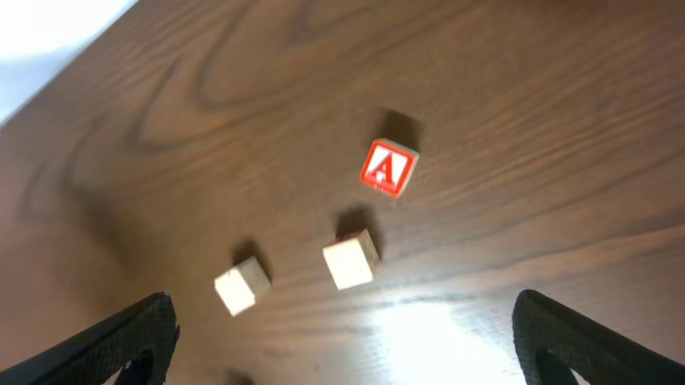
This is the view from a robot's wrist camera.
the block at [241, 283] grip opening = 0.040 m
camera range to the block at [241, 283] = 0.285 m
